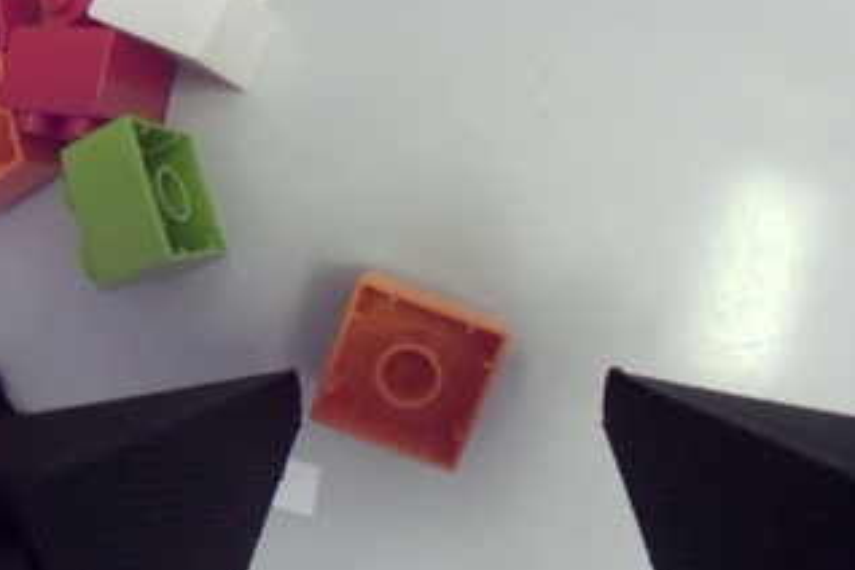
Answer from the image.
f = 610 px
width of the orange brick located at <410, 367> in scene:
3.2 centimeters
